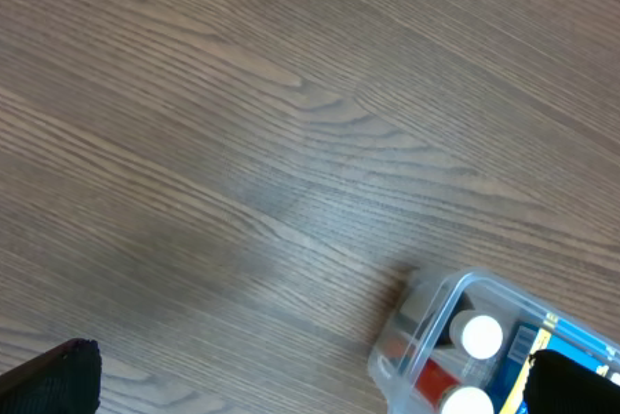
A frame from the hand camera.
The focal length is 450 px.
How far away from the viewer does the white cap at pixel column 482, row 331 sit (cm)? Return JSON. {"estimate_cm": 30.0}
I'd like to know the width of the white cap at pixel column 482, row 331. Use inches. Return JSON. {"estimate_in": 1.1}
